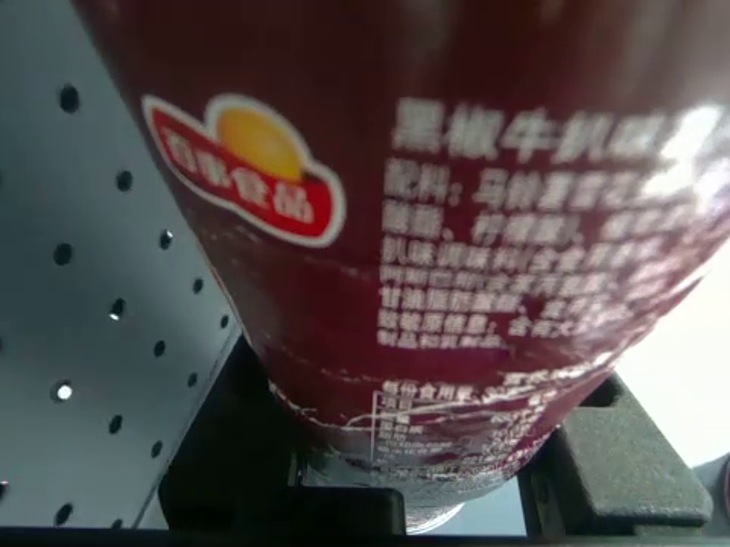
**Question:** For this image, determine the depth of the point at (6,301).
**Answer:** The point at (6,301) appears at a camera distance of 102 millimetres.

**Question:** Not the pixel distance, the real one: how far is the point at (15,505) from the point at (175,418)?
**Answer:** The distance separating the point at (15,505) and the point at (175,418) is roughly 55 millimetres.

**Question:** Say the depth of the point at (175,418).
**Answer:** The distance between the lens and the point at (175,418) is 164 millimetres.

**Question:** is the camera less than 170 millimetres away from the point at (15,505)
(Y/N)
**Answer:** Y

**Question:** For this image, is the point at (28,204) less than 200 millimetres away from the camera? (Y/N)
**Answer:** Y

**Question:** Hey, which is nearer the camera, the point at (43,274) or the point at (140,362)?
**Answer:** Between the point at (43,274) and the point at (140,362), the one more in the foreground is the point at (43,274).

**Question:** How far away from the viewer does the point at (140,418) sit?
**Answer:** In camera coordinates, the point at (140,418) has a depth of 148 millimetres.

